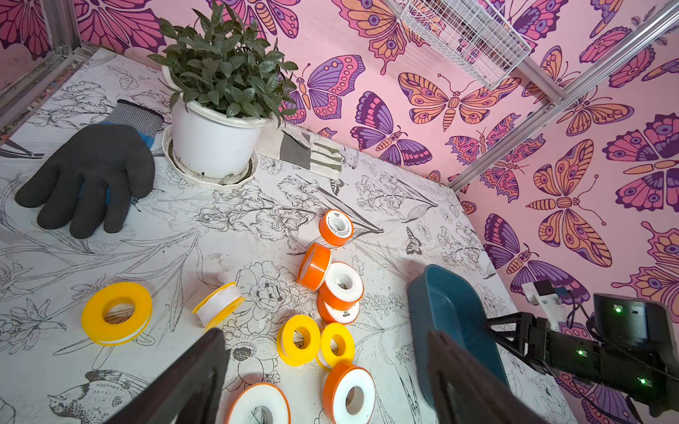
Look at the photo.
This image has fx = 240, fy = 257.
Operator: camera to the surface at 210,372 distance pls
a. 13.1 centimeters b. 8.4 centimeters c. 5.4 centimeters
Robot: b
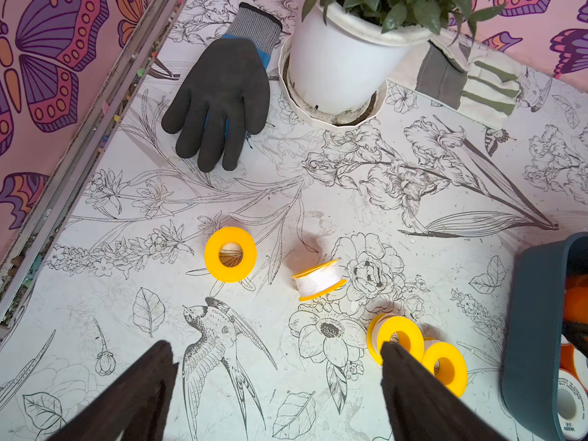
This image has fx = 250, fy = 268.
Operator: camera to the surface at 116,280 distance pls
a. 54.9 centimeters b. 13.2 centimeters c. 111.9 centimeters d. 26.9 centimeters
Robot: d
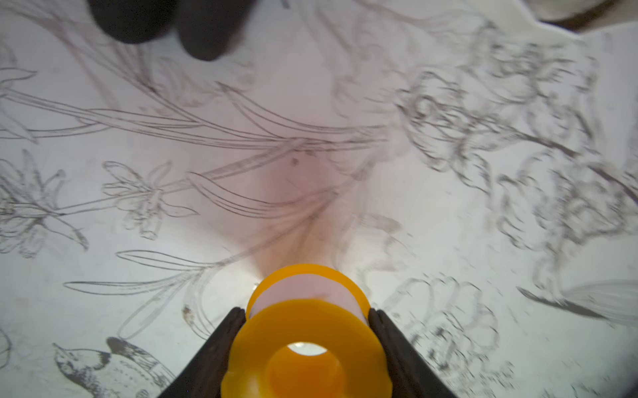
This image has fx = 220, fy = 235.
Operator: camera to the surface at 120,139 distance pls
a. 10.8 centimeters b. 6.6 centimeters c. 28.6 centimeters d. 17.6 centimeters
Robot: a
